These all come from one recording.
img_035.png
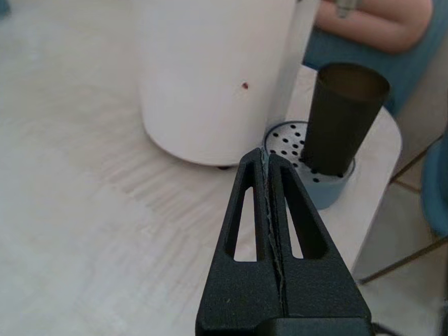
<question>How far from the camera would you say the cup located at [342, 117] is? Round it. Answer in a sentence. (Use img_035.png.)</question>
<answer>The camera is 13 inches from the cup located at [342, 117].</answer>
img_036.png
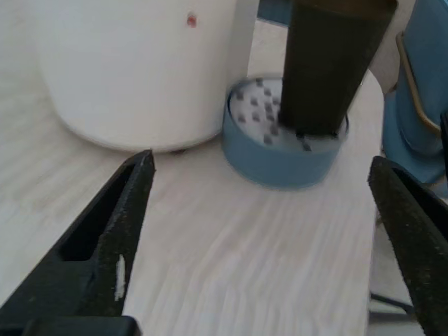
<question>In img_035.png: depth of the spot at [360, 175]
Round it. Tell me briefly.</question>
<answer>19 inches, roughly.</answer>
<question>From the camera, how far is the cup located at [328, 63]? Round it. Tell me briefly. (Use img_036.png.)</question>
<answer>10 inches from the camera.</answer>
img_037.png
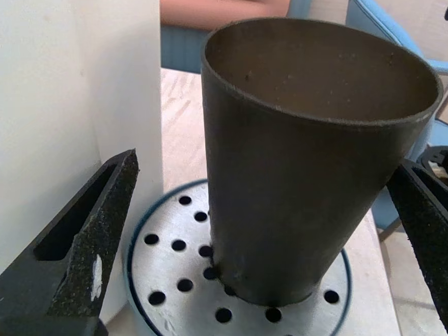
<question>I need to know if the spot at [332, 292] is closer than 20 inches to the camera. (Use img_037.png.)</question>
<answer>yes</answer>
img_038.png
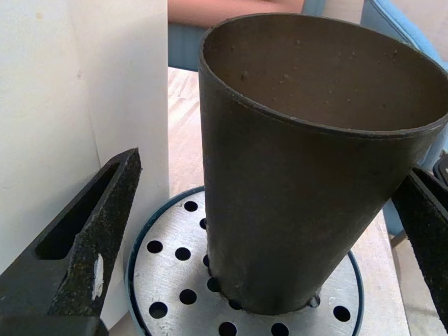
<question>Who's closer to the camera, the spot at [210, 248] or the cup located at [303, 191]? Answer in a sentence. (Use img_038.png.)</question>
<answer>That would be the cup located at [303, 191].</answer>
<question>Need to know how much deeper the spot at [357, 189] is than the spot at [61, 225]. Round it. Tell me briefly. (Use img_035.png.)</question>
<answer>Something like 3 inches.</answer>
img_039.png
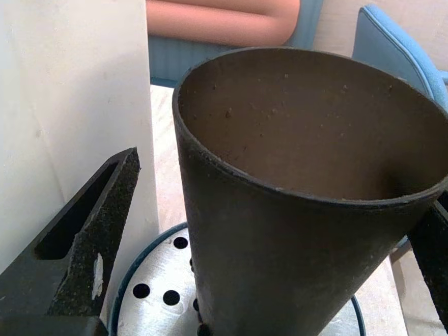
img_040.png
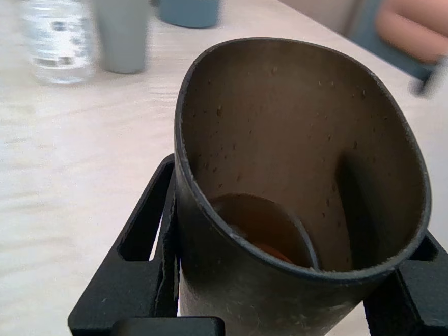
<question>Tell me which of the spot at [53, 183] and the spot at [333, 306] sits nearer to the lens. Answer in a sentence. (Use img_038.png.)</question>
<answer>I'd say the spot at [53, 183].</answer>
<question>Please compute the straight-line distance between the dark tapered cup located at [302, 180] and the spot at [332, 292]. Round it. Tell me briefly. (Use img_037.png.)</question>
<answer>Around 4 inches, point to point.</answer>
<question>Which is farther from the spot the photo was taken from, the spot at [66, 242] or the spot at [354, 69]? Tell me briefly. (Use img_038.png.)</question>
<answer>The spot at [354, 69], I'd say.</answer>
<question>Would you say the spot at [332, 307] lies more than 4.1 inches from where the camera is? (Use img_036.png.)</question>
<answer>yes</answer>
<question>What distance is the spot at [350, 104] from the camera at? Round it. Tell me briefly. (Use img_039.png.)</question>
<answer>Approximately 6 inches.</answer>
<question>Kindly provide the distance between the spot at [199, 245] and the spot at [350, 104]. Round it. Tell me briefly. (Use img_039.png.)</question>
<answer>Approximately 4 inches.</answer>
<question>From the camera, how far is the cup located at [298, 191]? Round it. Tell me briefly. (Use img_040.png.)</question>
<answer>About 6 inches from the camera.</answer>
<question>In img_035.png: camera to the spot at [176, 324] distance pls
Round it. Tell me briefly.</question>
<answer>About 12 inches from the camera.</answer>
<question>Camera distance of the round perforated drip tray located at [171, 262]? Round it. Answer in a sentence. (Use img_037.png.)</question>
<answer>The camera is 7 inches from the round perforated drip tray located at [171, 262].</answer>
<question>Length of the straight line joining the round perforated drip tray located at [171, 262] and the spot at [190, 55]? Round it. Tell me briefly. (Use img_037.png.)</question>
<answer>Roughly 39 inches in a straight line.</answer>
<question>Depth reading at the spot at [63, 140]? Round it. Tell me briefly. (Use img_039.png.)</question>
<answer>Looks like 4 inches.</answer>
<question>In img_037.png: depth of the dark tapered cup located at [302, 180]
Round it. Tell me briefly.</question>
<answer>Looks like 4 inches.</answer>
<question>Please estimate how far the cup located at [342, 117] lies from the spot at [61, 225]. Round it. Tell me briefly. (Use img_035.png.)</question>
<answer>Roughly 13 inches in a straight line.</answer>
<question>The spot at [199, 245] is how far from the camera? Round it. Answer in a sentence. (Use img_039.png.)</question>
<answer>It's about 4 inches away.</answer>
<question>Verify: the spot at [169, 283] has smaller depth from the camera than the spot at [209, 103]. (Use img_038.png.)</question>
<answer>no</answer>
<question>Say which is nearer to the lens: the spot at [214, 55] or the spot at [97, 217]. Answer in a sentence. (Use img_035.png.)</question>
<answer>The closer one is the spot at [214, 55].</answer>
